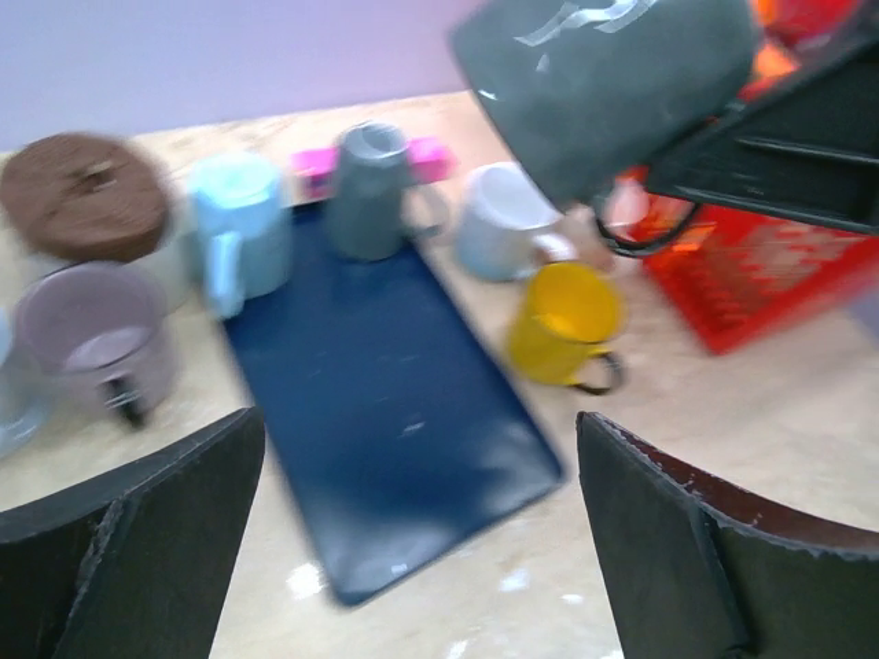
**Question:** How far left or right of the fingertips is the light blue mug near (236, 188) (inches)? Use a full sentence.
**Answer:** The side-to-side move that centers the gripper on the light blue mug near (236, 188) is 6.0 in to the left.

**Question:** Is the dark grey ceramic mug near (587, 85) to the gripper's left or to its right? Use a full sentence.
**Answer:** To center on the dark grey ceramic mug near (587, 85), the arm must translate right.

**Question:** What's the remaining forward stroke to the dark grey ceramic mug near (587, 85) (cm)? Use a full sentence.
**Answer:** Looking down the gripper's axis, the fingertips are behind the dark grey ceramic mug near (587, 85) by 10.0 cm.

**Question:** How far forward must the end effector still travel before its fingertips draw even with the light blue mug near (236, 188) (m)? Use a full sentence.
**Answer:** Counting only the direction the gripper points, the light blue mug near (236, 188) is ahead of the jaw tips by 0.276 m.

